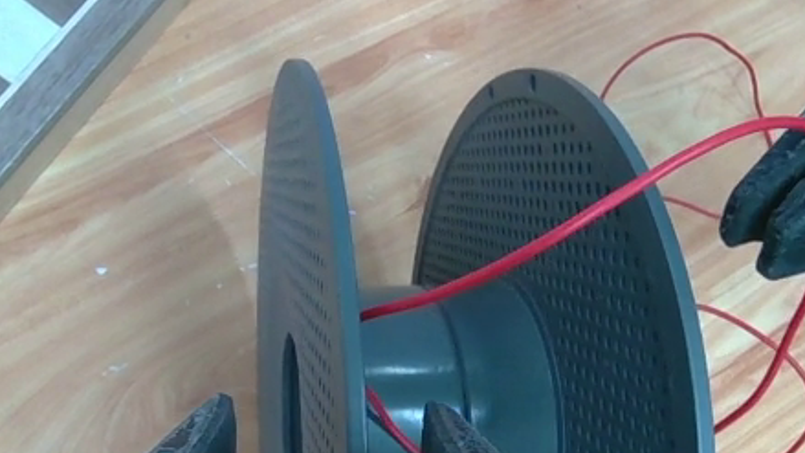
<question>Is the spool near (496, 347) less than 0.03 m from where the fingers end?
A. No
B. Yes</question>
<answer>A.</answer>
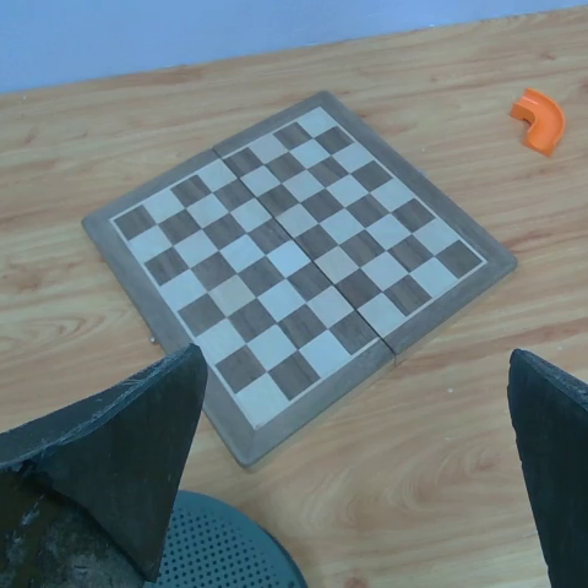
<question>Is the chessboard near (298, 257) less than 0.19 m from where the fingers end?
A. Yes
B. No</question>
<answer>B.</answer>
